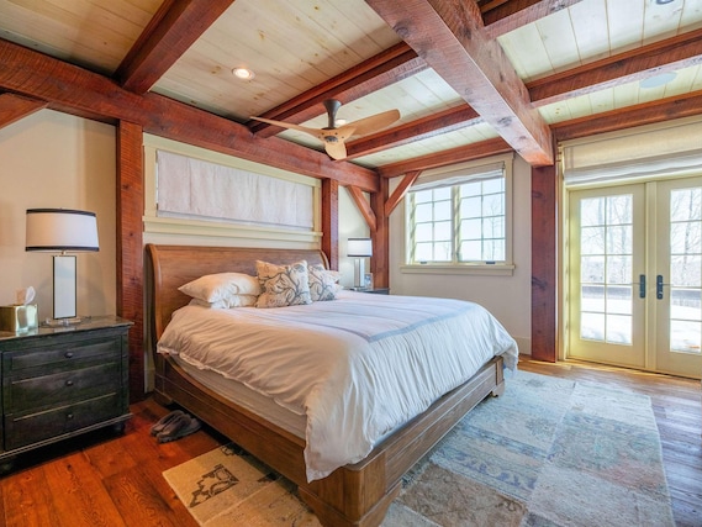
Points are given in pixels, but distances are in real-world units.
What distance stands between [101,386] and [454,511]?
220 centimetres

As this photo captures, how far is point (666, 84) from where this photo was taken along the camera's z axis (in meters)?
2.84

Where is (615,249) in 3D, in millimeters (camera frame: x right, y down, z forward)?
(2881, -149, 3657)

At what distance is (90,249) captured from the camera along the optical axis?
2277 mm

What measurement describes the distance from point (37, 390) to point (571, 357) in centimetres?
483

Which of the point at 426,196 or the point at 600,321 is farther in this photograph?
the point at 426,196

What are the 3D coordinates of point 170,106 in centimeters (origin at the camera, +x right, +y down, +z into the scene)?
(-157, -137, 300)

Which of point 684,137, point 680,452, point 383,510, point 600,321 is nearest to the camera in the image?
point 383,510

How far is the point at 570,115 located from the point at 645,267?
69.1 inches

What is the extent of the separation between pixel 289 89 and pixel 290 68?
1.05ft

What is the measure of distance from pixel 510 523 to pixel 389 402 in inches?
28.9

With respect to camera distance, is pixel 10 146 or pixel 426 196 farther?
pixel 426 196

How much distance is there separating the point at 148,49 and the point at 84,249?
1.35 metres

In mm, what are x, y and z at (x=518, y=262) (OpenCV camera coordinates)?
(2053, -16, 4123)

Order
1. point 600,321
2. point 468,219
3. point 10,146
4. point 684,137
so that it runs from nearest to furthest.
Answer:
point 10,146, point 684,137, point 600,321, point 468,219

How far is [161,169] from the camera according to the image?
3110 mm

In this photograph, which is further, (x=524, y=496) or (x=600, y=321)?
(x=600, y=321)

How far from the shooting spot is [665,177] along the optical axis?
3.34 meters

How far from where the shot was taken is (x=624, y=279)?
11.8 ft

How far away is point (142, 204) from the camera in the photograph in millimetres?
2895

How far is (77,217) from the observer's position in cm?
222

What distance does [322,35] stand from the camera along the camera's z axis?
2.19 m

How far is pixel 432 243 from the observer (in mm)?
4973
